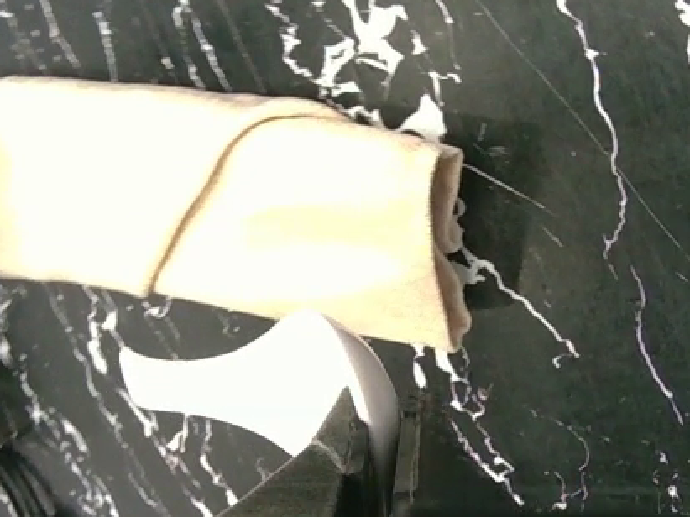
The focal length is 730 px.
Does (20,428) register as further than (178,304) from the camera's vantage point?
Yes

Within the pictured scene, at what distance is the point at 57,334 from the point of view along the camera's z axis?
436 millimetres

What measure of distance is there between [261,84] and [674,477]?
19.7 centimetres

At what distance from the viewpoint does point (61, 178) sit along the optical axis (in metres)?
0.330

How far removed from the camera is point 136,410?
417mm

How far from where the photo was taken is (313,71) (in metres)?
0.255

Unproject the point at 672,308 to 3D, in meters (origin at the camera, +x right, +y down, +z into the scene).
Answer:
(0.096, 0.014, 0.205)

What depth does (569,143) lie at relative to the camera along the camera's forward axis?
0.207m

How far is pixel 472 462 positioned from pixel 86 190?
195 millimetres

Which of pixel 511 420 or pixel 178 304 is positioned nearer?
pixel 511 420

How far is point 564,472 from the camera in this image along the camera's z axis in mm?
250

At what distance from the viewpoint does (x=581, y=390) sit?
234 mm

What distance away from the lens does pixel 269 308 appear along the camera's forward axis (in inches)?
11.13

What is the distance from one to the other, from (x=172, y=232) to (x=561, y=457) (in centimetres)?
16.8

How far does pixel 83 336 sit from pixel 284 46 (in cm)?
23.4

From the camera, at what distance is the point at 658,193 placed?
196mm

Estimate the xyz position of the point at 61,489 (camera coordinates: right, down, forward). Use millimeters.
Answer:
(-199, 164, 526)

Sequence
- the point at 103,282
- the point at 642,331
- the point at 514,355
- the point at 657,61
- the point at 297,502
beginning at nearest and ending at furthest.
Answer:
1. the point at 297,502
2. the point at 657,61
3. the point at 642,331
4. the point at 514,355
5. the point at 103,282

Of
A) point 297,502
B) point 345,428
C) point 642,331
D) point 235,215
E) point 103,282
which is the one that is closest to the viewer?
point 297,502

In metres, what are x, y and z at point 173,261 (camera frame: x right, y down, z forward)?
(-0.067, 0.002, 0.301)

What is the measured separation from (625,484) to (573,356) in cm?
5.0

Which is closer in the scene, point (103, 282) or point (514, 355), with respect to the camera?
point (514, 355)

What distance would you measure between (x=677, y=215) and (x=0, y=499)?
556mm
